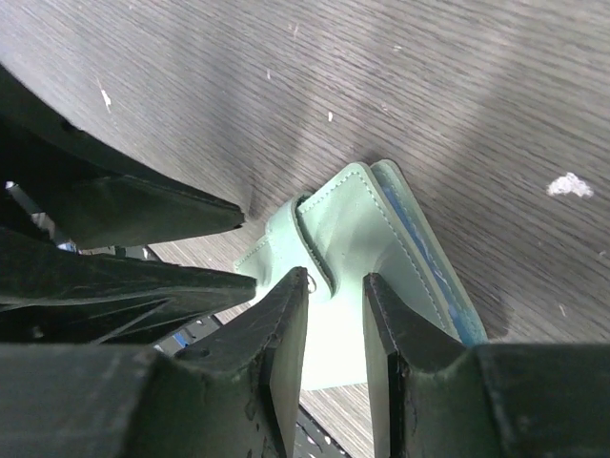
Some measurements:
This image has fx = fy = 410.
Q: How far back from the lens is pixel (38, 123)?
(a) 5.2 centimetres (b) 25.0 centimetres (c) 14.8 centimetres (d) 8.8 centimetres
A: (c) 14.8 centimetres
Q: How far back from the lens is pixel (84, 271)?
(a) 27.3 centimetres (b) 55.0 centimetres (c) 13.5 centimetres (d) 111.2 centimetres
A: (c) 13.5 centimetres
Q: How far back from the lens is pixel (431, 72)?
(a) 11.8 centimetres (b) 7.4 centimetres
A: (a) 11.8 centimetres
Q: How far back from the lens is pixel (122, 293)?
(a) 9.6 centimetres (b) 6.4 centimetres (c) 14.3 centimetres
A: (c) 14.3 centimetres
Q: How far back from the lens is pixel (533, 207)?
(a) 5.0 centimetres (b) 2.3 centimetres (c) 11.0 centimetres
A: (c) 11.0 centimetres
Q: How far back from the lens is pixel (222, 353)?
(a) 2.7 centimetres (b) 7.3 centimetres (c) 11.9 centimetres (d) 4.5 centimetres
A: (b) 7.3 centimetres
